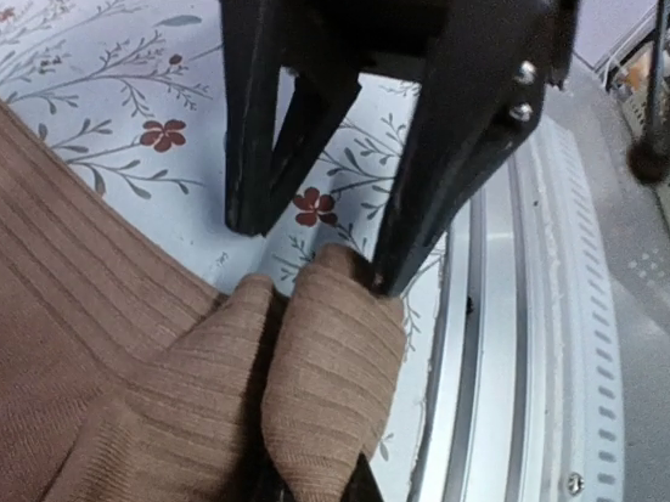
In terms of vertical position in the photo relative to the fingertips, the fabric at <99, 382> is further up.
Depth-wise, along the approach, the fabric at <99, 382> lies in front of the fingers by 7 mm.
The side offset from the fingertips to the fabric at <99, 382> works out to 55 mm to the left.
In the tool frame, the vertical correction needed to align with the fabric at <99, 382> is 20 mm up.
